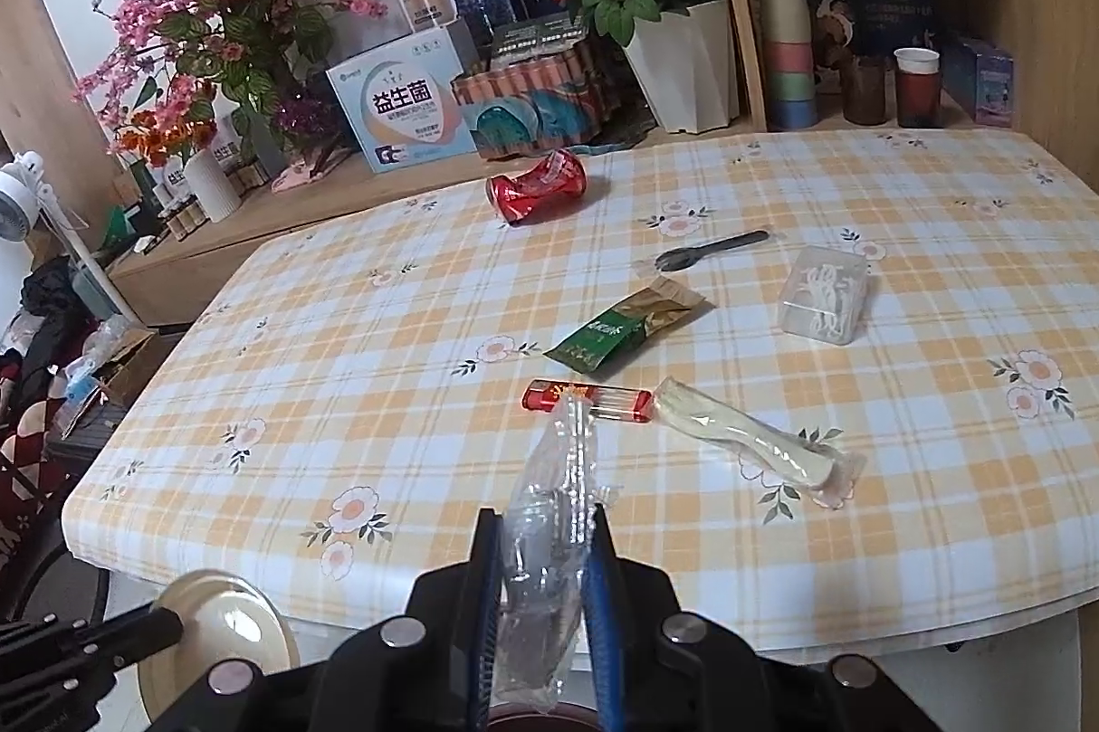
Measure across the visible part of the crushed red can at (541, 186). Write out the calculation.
True size: about 10.2 cm
Opposite edges: (493, 206), (584, 169)
Size in the image = sqrt((584 - 493)^2 + (206 - 169)^2) = 98 px
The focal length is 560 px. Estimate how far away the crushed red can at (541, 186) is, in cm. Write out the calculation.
Depth = focal length * true size / size in the image = 560 * 10.2 / 98 = 58.3 cm
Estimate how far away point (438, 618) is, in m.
0.082
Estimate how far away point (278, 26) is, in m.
0.954
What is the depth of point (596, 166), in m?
0.644
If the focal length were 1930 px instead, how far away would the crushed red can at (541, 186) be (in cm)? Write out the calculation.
Depth = focal length * true size / size in the image = 1930 * 10.2 / 98 = 200.9 cm
